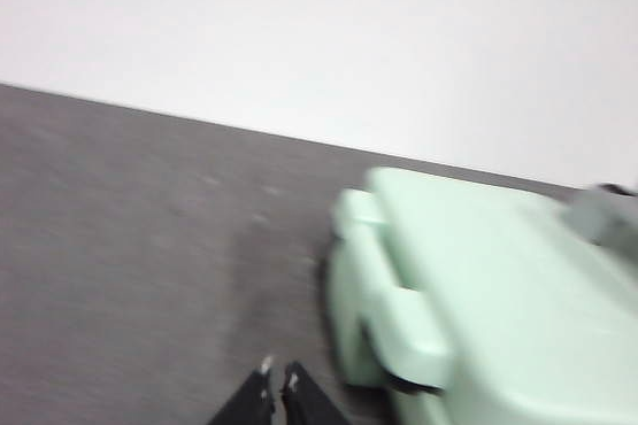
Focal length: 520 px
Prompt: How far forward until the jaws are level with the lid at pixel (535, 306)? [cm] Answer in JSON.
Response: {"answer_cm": 13.5}

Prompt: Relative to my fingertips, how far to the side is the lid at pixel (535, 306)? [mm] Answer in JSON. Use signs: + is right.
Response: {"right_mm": 129}

